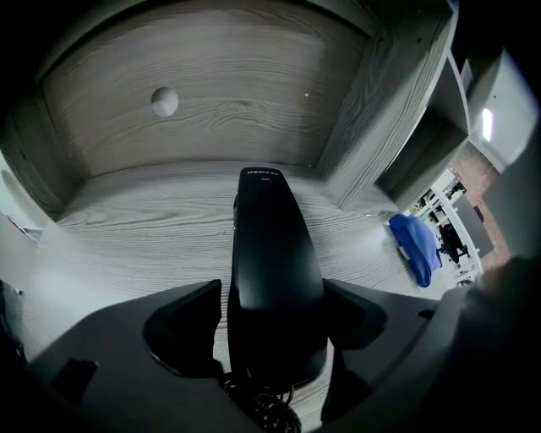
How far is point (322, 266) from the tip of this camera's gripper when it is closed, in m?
0.059

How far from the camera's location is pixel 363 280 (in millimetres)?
134

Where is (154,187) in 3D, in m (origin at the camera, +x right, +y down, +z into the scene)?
(-0.194, -0.049, 0.163)

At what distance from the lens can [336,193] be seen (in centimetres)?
22.2

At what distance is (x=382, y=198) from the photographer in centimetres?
27.2

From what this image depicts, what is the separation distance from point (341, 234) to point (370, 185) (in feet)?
0.286

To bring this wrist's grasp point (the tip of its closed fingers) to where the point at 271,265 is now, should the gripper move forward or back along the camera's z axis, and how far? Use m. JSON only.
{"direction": "back", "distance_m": 0.020}

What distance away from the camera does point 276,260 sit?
0.306 ft

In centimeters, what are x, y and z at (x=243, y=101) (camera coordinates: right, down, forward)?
(-4.5, -17.9, 15.6)

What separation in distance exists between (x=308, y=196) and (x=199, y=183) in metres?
0.181

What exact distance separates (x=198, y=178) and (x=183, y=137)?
0.084 meters

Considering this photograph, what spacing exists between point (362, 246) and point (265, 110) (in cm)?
26.3

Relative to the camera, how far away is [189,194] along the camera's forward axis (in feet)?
0.553

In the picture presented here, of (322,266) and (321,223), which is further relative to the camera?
(321,223)

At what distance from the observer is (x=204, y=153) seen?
21.0cm

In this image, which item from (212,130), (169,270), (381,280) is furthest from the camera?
(212,130)

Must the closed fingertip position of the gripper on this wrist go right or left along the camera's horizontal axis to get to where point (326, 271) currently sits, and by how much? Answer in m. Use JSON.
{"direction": "right", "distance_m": 0.056}

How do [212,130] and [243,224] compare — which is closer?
[243,224]

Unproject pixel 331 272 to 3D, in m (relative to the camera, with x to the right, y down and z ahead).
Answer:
(0.071, 0.066, 0.136)

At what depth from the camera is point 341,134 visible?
0.634ft

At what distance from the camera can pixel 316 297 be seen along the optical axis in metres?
0.079

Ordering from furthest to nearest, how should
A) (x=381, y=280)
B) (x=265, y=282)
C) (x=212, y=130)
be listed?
(x=212, y=130), (x=381, y=280), (x=265, y=282)

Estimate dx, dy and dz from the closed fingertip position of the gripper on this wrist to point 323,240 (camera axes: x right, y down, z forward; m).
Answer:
(0.060, -0.022, 0.052)

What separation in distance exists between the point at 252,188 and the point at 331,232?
126mm

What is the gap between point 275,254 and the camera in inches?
3.74

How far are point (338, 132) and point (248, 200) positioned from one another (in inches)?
8.67

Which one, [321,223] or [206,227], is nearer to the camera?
[206,227]
